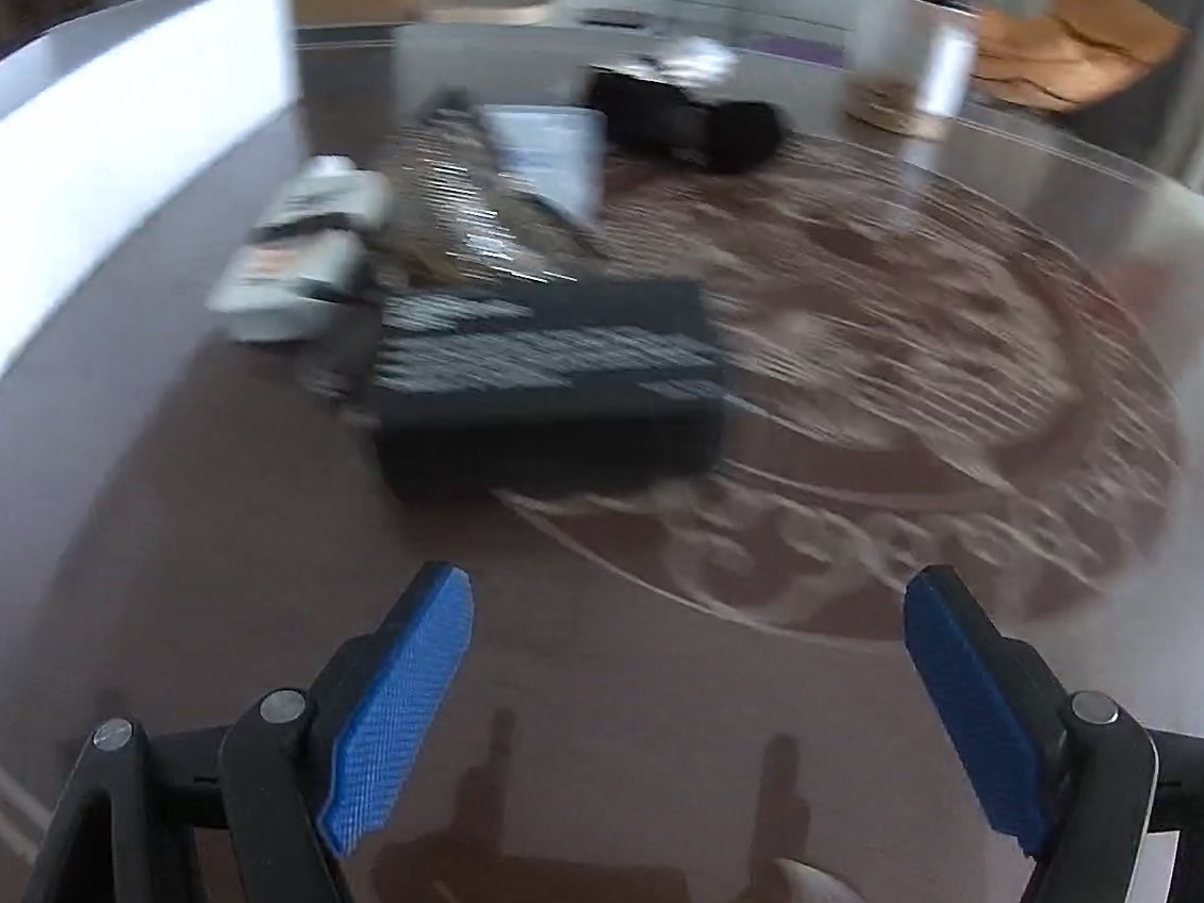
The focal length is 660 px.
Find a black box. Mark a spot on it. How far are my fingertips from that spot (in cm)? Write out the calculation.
Where the fingertips would meet: at (687, 578), depth: about 12.9 cm
Black box: at (550, 389), depth: about 17.5 cm
Forward = object depth - fingertip depth = 17.5 - 12.9 = 4.6 cm
Right of the fingertips: about -3.7 cm
Down from the fingertips: about -3.9 cm
Total distance = sqrt(forward^2 + right^2 + down^2) = sqrt(4.6^2 + (-3.7)^2 + (-3.9)^2) = 7.1 cm
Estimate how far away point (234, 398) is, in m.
0.201
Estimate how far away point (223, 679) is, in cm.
13.4
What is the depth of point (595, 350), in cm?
18.7
